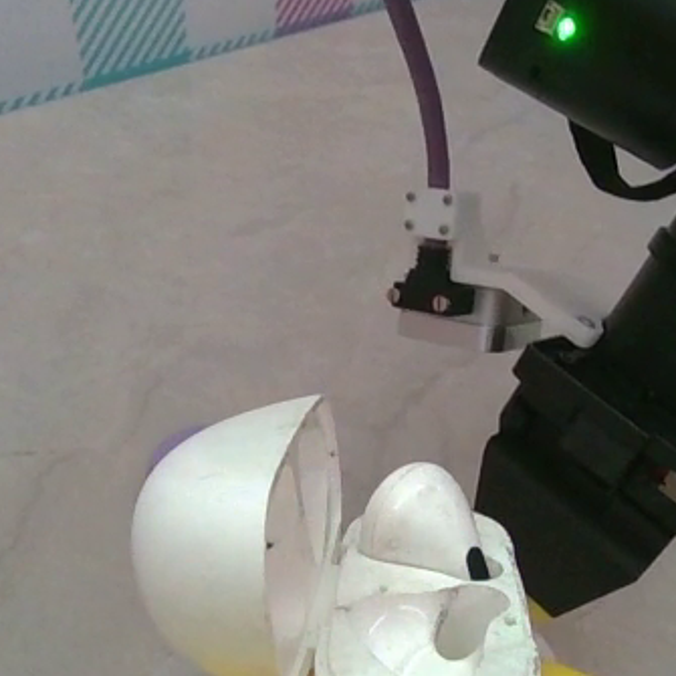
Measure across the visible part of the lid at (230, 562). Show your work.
Actual size ≈ 2.5 cm
Endpoints: (215, 674), (251, 413)
Size in the image = √((251 - 215)² + (674 - 413)²) = 263 px
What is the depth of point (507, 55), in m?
0.19
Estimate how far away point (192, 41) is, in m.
0.61
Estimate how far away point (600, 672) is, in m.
0.31
